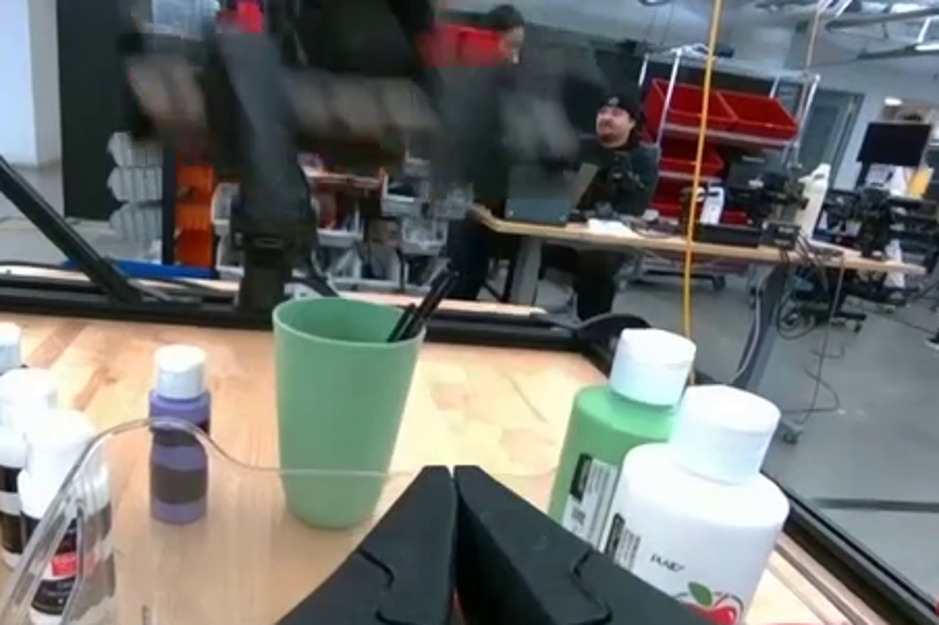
Q1. The white cap at column 728, row 418: how wide?
A1. 0.029 m

Q2. The white cap at column 728, row 418 and the green cup: which one is nearer to the camera?
A2. the white cap

Q3. Work out how far the large green paint bottle at column 622, row 416 is from the camera's viewpoint.
A3. 0.252 m

